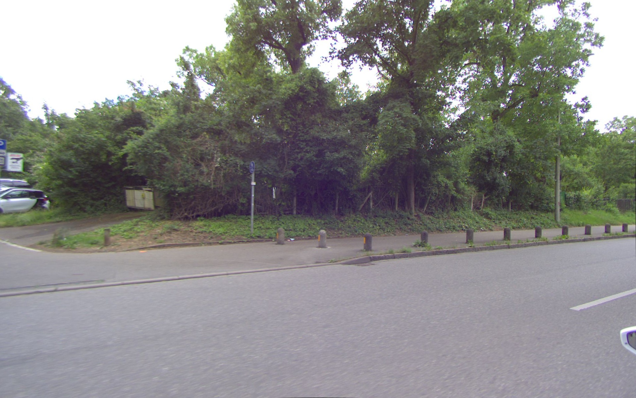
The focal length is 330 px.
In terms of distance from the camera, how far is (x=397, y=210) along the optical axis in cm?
1708

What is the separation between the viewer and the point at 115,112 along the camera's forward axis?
15117mm

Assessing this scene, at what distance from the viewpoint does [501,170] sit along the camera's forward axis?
22145 millimetres

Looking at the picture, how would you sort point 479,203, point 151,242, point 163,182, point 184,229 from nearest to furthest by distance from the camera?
point 151,242 < point 184,229 < point 163,182 < point 479,203

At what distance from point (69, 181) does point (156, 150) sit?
6865 mm

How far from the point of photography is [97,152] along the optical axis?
16.2 metres

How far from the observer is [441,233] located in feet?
48.9

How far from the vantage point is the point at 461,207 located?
2035cm

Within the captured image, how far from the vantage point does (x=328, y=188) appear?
15.6m

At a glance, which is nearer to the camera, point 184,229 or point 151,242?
point 151,242

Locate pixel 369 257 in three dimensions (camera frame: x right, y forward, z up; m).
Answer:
(1.38, 9.24, -1.53)

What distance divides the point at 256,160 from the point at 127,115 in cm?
791

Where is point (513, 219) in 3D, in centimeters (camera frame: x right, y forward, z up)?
(1238, 2089, -111)

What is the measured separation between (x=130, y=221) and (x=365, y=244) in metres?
8.85

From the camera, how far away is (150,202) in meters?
15.2

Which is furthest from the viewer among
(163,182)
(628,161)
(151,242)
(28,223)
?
(628,161)

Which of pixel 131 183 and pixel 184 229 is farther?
pixel 131 183

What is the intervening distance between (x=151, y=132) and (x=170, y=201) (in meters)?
2.64

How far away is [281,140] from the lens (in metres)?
14.0

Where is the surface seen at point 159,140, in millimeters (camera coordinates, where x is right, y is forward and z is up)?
(-6175, 12517, 2244)

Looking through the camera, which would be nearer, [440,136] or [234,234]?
[234,234]

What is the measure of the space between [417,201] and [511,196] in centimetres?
880

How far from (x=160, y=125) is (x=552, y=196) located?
25.1 metres
